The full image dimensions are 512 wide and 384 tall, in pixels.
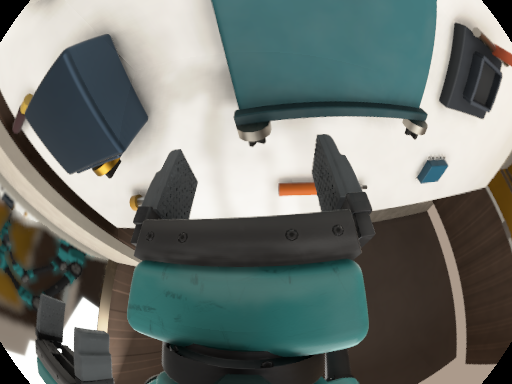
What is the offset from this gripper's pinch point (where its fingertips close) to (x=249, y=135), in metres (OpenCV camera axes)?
(0.000, -0.016, -0.009)

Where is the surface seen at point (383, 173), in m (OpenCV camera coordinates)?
(0.196, -0.028, 0.225)

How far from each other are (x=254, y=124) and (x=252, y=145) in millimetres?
17

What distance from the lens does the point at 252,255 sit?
0.060 metres

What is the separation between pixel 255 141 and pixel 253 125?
1.5 cm

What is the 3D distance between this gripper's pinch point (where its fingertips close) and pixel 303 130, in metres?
0.084

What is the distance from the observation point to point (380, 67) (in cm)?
8.6

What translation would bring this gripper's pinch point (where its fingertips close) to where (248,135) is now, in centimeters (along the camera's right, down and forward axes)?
(0.0, -1.6, -0.9)

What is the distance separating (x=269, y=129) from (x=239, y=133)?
0.072 feet

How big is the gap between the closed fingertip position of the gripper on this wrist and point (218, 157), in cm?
9.1

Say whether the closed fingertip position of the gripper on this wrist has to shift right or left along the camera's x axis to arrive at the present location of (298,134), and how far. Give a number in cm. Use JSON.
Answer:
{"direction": "right", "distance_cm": 5.0}

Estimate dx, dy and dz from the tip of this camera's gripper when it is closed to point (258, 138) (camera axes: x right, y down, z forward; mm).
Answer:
(7, -14, -7)

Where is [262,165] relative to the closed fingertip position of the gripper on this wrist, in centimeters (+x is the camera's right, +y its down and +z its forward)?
(1.3, -0.9, 9.0)

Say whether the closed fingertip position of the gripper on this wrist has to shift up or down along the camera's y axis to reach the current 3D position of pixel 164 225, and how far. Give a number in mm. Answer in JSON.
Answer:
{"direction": "down", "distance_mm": 39}

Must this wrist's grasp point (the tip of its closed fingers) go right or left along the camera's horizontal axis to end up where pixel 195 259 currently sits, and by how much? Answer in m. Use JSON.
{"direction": "left", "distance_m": 0.018}

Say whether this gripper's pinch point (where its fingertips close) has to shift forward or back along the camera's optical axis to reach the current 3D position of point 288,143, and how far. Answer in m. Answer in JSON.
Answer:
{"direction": "forward", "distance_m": 0.063}

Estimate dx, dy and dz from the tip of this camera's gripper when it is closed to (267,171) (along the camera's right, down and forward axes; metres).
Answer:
(0.020, -0.003, 0.099)

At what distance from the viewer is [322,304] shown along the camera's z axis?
45 millimetres

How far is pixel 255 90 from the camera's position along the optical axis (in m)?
0.112

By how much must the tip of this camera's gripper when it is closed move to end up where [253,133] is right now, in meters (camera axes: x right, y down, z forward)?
(0.003, -0.017, -0.011)
